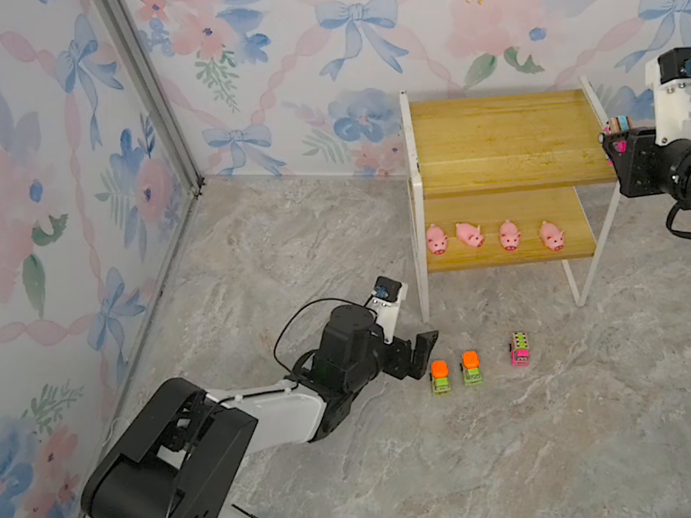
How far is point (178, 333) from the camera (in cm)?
99.3
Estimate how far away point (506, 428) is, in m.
0.890
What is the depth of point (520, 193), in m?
0.769
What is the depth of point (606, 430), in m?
0.888
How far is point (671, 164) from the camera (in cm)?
55.1
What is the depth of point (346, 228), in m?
1.145
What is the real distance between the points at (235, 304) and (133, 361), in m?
0.202
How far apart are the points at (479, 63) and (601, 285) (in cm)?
47.4
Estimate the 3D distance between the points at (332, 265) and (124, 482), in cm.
64.8
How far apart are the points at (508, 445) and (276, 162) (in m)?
0.756
